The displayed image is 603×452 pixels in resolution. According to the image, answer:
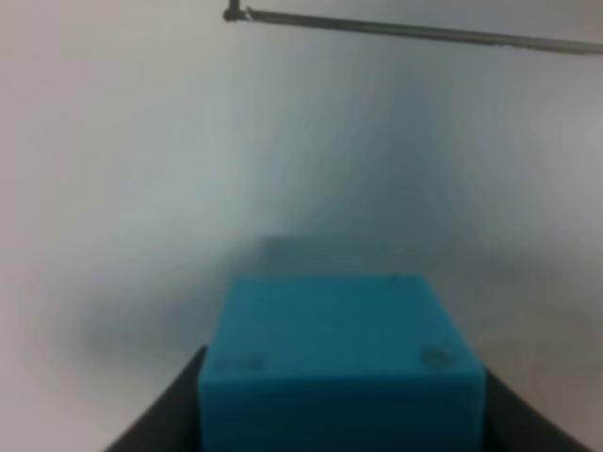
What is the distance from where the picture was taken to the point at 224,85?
139mm

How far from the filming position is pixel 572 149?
14.0cm

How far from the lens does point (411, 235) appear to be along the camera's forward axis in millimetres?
145

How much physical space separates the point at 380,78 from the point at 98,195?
0.08 m

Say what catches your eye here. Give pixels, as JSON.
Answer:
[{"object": "blue cube", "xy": [339, 362]}]

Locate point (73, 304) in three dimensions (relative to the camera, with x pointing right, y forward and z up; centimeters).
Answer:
(-5.9, 14.9, -2.0)

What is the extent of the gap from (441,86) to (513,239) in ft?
0.14

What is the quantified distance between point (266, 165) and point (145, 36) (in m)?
0.04

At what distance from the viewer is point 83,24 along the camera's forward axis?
13.8cm

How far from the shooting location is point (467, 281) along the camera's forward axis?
146mm

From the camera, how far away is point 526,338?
148mm

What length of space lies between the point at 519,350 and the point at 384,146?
6.4 cm

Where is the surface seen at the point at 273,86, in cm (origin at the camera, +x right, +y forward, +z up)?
(-0.6, 13.9, 3.5)

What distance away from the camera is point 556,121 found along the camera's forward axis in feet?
0.46

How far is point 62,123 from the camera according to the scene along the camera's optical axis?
0.466 ft
